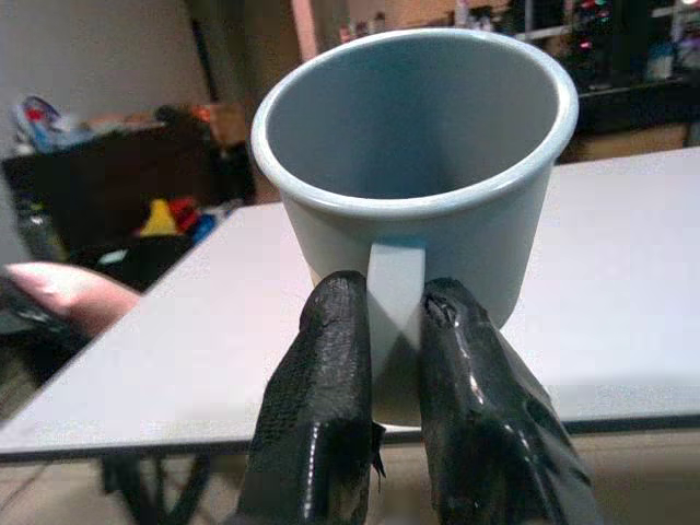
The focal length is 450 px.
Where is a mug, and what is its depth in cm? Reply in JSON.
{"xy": [421, 154], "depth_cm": 15.6}
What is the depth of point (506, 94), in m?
0.119
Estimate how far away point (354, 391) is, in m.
0.062
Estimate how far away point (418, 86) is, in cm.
13.6
